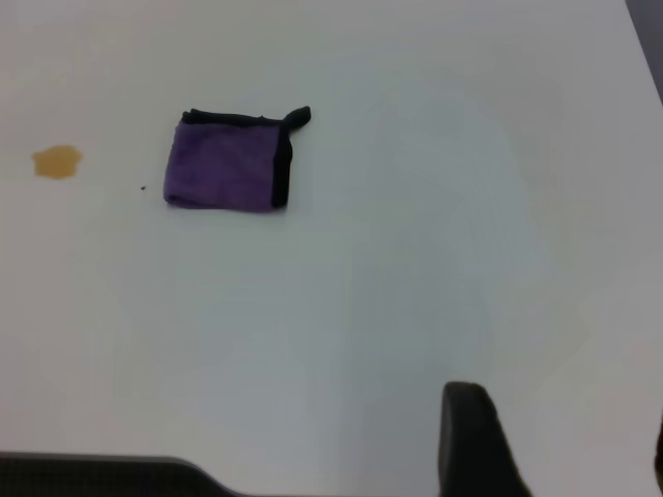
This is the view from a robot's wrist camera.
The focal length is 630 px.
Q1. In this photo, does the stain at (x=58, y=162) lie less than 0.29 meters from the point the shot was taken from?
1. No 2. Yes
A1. 1.

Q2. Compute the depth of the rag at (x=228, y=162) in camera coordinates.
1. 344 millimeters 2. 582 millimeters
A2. 2.

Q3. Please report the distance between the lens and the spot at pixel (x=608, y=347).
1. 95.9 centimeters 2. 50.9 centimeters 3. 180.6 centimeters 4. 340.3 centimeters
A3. 2.

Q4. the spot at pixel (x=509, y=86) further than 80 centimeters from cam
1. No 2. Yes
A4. 1.

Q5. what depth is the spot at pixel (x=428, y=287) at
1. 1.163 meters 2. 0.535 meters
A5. 2.

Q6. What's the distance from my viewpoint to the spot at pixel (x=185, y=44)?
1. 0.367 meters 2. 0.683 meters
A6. 2.

